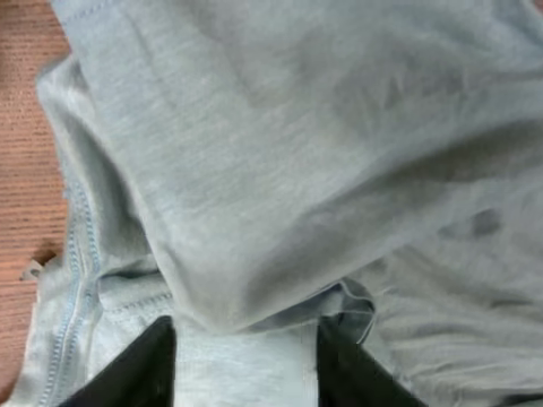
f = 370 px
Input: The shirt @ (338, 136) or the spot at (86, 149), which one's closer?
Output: the spot at (86, 149)
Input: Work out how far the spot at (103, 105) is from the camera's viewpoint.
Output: roughly 12.6 cm
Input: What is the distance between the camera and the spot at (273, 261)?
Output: roughly 15.9 cm
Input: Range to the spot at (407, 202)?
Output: roughly 16.5 cm
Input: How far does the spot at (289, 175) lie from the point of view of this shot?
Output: roughly 15.2 cm
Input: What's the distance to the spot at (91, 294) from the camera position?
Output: roughly 14.7 cm
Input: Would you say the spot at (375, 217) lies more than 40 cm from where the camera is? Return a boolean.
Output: false
